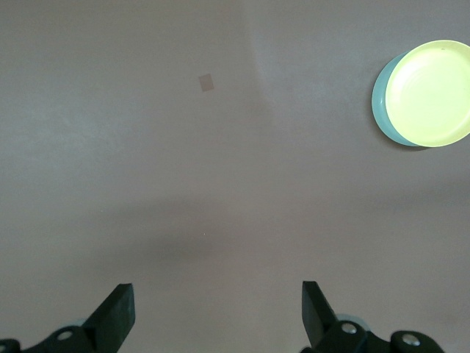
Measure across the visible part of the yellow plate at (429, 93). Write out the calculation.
True size ≈ 18.0 cm
Opposite edges: (427, 43), (427, 146)
Apparent size = 146 - 43 = 103 px
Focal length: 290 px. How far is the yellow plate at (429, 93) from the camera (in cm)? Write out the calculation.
Distance = focal length · true size / apparent size = 290 · 18.0 / 103 = 50.7 cm
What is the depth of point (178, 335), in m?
0.630
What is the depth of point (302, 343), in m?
0.619
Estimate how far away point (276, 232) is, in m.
0.587
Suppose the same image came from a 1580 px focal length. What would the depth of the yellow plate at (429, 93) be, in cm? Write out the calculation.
Distance = focal length · true size / apparent size = 1580 · 18.0 / 103 = 276.1 cm
